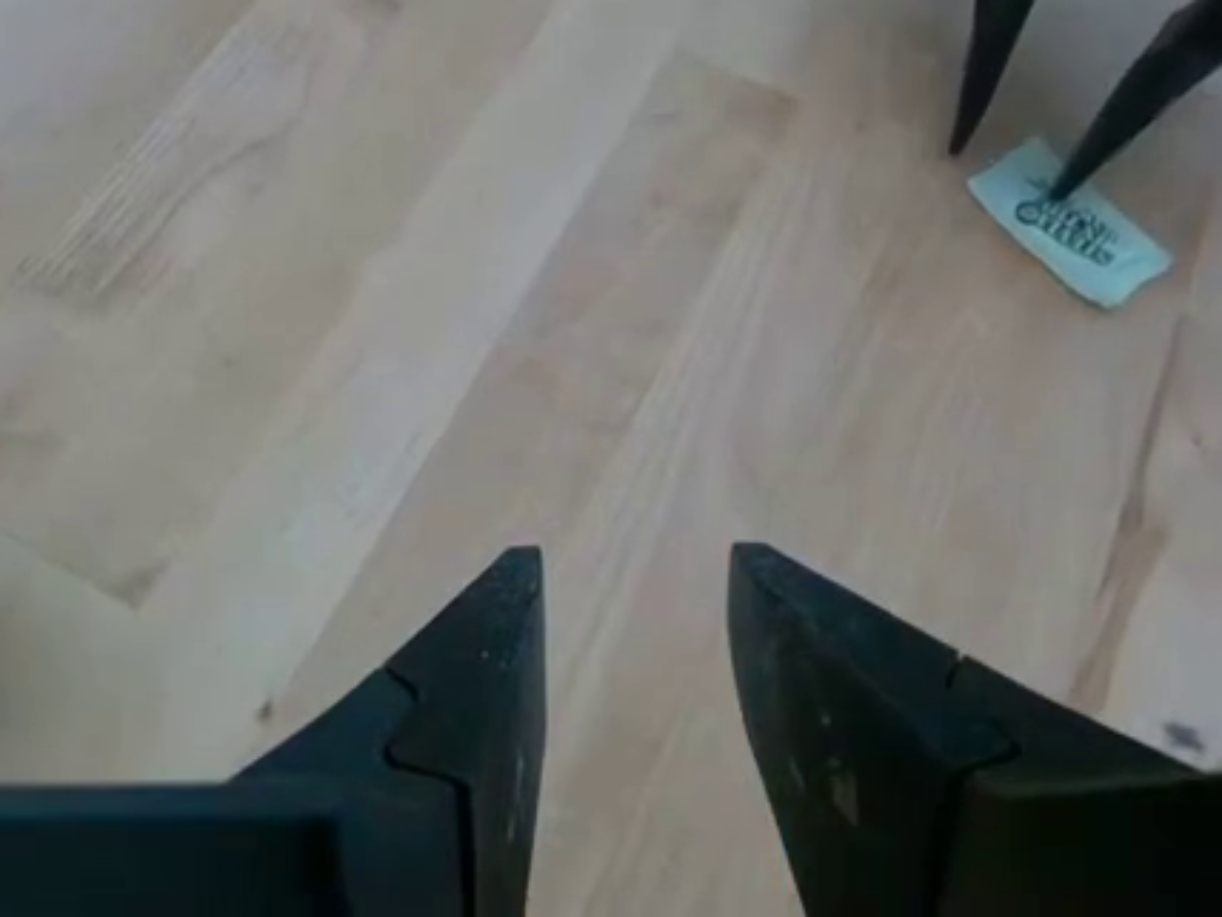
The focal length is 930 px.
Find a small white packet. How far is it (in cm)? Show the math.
Position in the image: (1103, 258)
Endpoints: (999, 164), (1138, 287)
Span in the image = sqrt((1138 - 999)^2 + (287 - 164)^2) = 186 px
Actual span: about 6.0 cm
Distance from the camera = focal length * actual span / span in the image = 930 * 6.0 / 186 = 30.0 cm
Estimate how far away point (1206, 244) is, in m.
0.304
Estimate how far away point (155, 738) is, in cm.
23.5
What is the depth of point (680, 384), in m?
0.278
